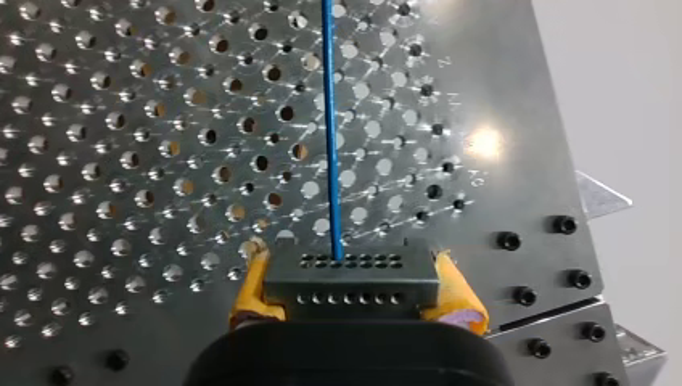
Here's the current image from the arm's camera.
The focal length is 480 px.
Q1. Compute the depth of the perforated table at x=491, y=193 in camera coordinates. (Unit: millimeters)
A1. Approx. 247 mm

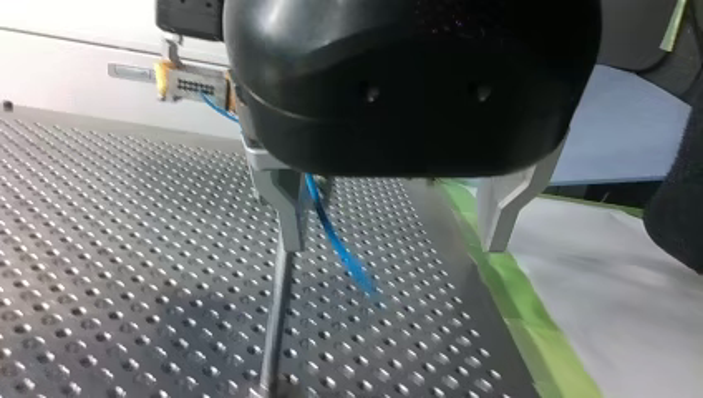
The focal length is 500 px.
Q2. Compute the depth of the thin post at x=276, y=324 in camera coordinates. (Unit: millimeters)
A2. Approx. 236 mm

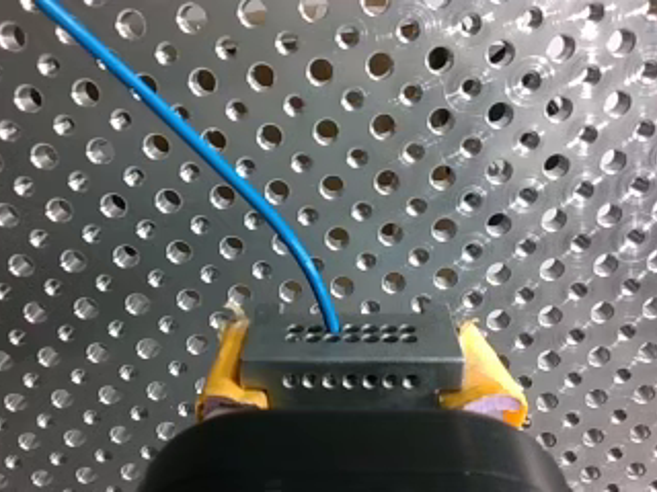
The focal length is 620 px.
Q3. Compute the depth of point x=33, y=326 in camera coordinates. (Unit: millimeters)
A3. Approx. 245 mm

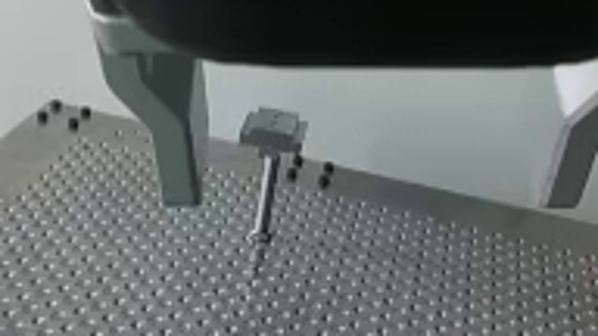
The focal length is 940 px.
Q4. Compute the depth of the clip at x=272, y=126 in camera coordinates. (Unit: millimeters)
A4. Approx. 675 mm

